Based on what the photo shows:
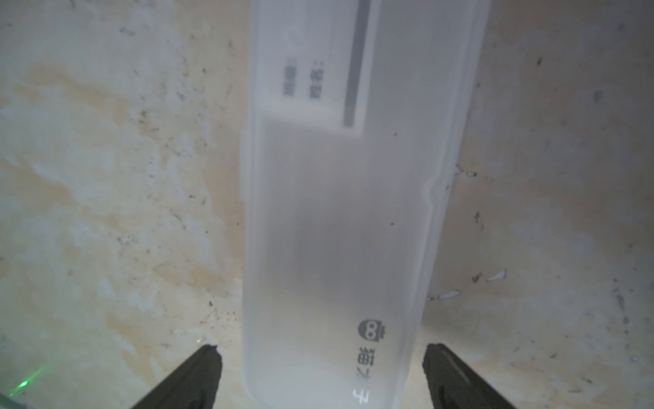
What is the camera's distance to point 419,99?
0.289 ft

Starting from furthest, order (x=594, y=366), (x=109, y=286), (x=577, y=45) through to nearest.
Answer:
(x=109, y=286) > (x=594, y=366) > (x=577, y=45)

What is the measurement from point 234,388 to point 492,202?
6.23 inches

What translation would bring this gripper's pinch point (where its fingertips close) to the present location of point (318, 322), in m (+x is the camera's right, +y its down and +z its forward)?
(-0.003, -0.001, 0.017)

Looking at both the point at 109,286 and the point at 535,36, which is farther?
the point at 109,286

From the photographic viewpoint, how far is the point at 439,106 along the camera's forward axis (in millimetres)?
88

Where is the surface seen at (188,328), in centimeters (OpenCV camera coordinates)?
(-7.4, 5.8, 12.5)

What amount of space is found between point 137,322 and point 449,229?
6.71 inches

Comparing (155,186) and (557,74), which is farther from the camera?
(155,186)

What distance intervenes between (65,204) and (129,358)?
8.9 cm

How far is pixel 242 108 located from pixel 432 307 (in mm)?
118

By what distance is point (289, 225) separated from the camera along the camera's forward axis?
0.10 m

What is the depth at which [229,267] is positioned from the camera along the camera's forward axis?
114mm

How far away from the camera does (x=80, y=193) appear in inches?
4.55

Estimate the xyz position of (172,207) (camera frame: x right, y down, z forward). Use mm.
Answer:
(-73, -3, 111)

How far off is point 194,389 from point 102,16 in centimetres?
14.1

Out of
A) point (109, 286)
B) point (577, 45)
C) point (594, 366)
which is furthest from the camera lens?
point (109, 286)

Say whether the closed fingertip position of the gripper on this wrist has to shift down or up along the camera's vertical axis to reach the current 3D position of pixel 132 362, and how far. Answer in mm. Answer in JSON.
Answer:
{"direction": "down", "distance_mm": 32}

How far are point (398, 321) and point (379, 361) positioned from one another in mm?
23

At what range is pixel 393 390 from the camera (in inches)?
4.62

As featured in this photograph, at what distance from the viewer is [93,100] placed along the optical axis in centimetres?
10.4

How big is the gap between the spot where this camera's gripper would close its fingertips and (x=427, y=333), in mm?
51

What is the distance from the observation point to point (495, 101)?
86mm

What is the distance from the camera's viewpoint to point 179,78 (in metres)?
0.10

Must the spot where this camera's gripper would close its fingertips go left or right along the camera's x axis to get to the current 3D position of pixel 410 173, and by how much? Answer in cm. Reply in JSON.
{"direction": "right", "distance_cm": 3.5}

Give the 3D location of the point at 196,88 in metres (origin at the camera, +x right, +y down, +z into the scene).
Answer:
(-0.054, -0.050, 0.098)
